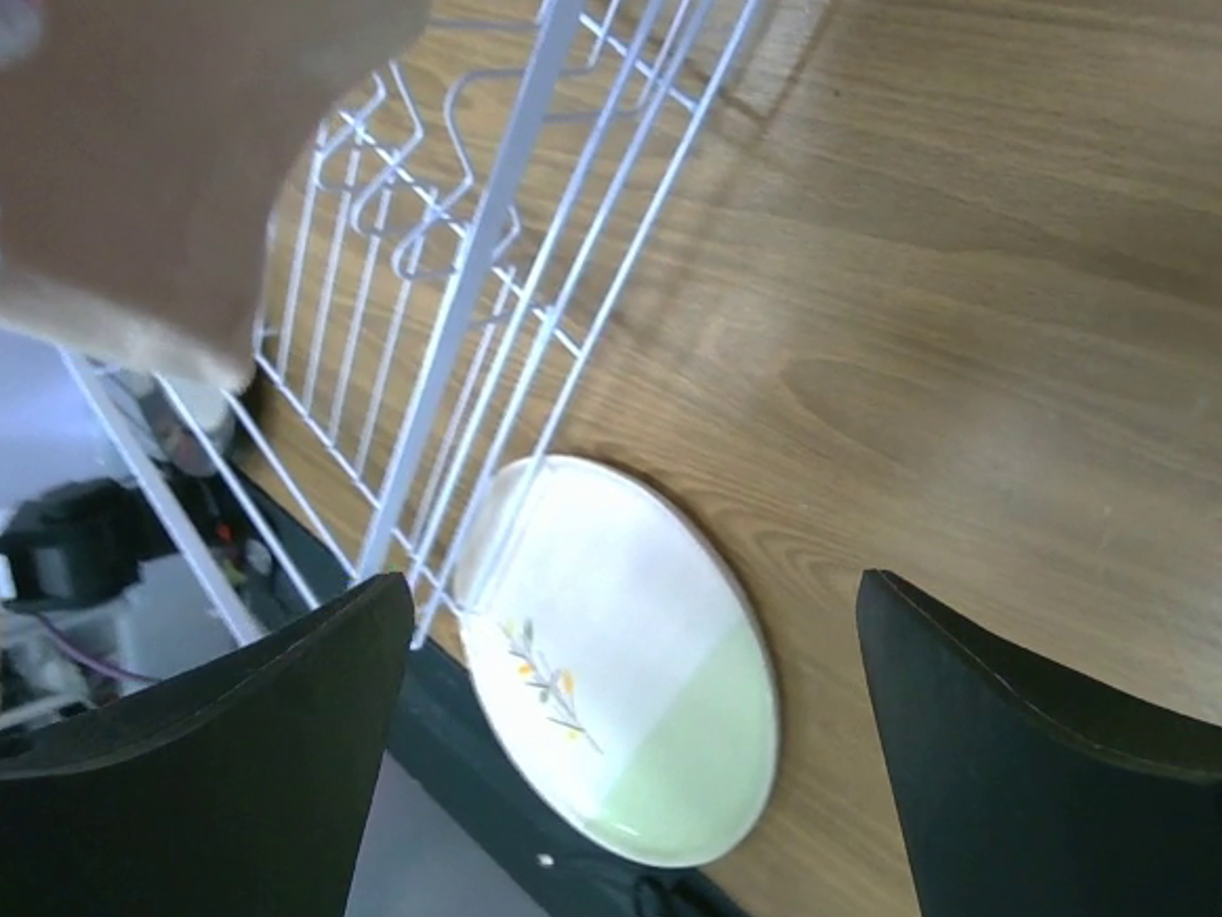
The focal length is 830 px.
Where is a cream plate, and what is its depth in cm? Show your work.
Pixel: (619, 663)
Edges: (518, 463), (715, 856)
Apparent size = sqrt((715 - 518)**2 + (856 - 463)**2) = 440 px
Actual size ~ 20.6 cm
Distance = focal length * actual size / apparent size = 830 * 20.6 / 440 = 38.9 cm
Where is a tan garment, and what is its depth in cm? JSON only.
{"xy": [118, 207], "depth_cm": 15.6}
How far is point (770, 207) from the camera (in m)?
0.29
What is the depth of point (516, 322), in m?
0.29
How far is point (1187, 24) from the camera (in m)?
0.21
